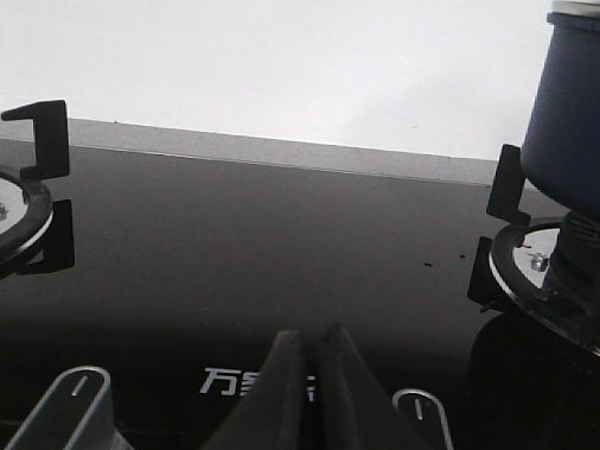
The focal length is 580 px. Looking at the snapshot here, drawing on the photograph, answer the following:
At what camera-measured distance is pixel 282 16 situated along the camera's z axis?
20.50 inches

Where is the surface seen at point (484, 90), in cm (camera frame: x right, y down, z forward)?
(17.6, -12.8, 55.2)

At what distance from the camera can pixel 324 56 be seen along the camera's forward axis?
1.759ft

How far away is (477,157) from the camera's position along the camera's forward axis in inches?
22.80

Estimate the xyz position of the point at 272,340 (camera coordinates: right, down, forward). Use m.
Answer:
(-0.013, 0.053, 0.274)

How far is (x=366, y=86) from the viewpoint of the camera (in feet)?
1.800

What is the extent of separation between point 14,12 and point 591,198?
49.3 centimetres

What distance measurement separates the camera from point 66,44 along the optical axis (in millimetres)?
531

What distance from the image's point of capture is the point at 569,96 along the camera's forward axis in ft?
0.886

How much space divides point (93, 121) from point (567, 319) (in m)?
0.449

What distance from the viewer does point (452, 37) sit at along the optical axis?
53.1 cm

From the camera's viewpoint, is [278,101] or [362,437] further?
[278,101]

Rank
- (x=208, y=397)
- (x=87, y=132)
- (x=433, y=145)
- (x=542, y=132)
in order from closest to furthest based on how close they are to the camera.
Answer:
(x=208, y=397) → (x=542, y=132) → (x=87, y=132) → (x=433, y=145)

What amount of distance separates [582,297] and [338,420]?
0.254 metres

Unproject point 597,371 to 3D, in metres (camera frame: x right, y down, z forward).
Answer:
(0.136, 0.067, 0.269)

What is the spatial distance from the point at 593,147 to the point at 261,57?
344mm

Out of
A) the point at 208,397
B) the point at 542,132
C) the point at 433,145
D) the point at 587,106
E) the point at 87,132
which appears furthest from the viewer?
the point at 433,145

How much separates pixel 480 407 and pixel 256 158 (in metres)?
0.316

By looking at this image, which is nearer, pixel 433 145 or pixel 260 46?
pixel 260 46

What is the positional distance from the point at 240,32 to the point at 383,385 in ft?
1.239

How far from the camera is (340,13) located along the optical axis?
521mm

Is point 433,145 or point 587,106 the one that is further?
point 433,145

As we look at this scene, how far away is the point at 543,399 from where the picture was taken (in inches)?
9.79
